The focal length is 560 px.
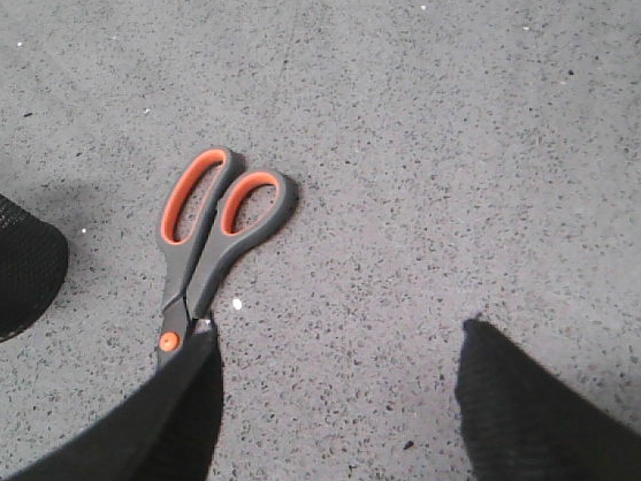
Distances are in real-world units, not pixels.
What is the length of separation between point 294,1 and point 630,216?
0.275 meters

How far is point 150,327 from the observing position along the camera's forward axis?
31.4 centimetres

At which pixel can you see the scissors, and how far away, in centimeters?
(201,239), 31.9 centimeters

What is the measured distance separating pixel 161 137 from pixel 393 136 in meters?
0.159

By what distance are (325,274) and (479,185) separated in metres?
0.094

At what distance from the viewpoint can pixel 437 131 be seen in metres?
0.318

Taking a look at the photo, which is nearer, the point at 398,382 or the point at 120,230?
the point at 398,382

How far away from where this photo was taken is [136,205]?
359 mm

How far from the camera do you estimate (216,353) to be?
10.9cm

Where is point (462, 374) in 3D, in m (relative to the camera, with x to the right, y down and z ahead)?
(0.029, 0.027, 0.115)

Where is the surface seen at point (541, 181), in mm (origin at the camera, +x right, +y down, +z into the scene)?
(114, -30, 285)

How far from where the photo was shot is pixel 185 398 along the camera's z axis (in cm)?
9.0

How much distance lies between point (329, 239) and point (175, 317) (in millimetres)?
91

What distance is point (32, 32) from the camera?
485 mm

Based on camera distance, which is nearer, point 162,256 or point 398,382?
point 398,382

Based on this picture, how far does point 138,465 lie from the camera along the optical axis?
7.2 centimetres

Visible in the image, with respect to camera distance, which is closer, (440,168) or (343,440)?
(343,440)

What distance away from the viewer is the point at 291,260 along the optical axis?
30.8 centimetres
